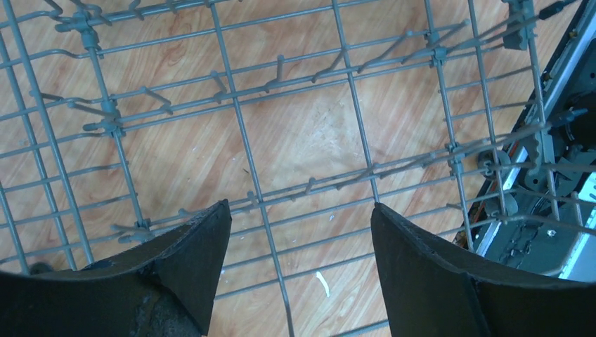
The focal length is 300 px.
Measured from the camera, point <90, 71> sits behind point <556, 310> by 25 centimeters.
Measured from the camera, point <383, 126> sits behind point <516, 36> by 7 centimeters.
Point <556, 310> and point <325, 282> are 30 centimeters apart.
